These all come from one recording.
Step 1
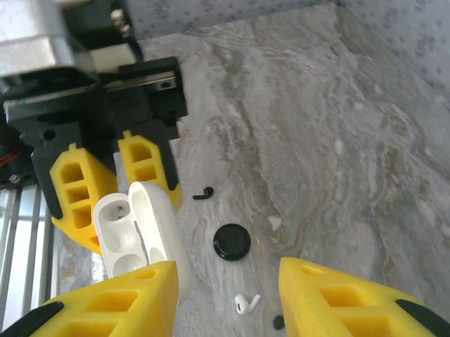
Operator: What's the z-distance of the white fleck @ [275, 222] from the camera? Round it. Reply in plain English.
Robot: Close to 38 cm.
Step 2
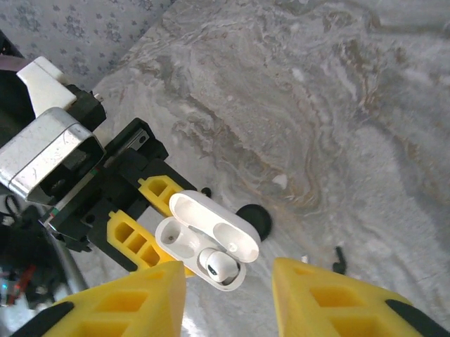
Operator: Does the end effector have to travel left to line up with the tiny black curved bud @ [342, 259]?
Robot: no
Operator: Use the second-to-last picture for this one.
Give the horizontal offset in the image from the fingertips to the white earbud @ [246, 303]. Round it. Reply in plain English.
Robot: Looks like 2 cm right.
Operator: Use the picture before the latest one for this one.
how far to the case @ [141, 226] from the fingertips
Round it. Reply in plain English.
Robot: It measures 5 cm.
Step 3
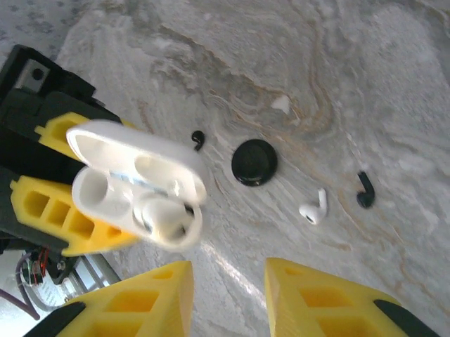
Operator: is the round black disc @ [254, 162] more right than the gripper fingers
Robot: yes
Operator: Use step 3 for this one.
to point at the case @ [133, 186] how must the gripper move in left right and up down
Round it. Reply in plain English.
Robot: 4 cm left and 2 cm up, then it's aligned.
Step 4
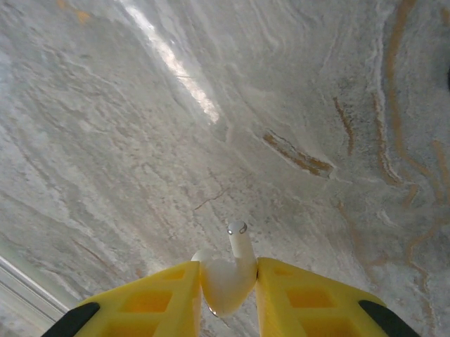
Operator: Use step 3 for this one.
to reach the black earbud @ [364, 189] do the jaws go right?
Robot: yes
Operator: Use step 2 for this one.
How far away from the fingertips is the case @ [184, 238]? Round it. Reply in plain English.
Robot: 8 cm away.
